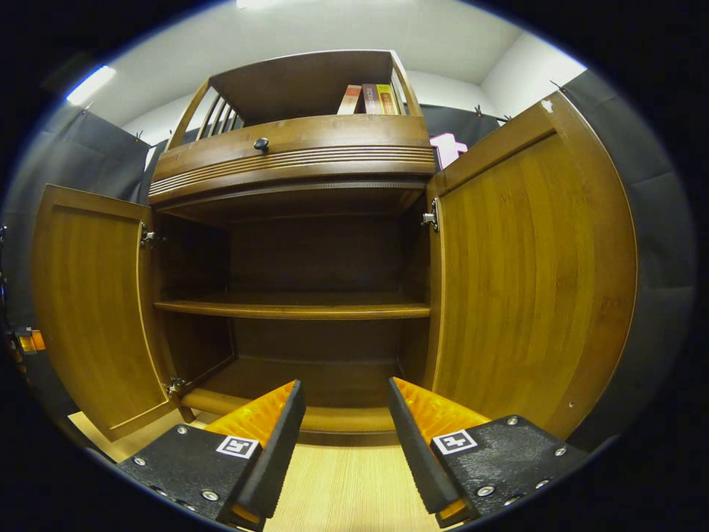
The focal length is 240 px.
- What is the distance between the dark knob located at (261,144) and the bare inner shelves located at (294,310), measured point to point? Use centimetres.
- Estimated: 30.9 cm.
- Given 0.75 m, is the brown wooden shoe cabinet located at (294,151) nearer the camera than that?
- yes
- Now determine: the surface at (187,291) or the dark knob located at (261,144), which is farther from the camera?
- the surface at (187,291)
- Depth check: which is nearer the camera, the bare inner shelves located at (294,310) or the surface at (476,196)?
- The surface at (476,196) is nearer.
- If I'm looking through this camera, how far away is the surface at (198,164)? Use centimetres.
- It's 33.0 cm away.
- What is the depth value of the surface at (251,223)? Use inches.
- Estimated at 27.2 in.
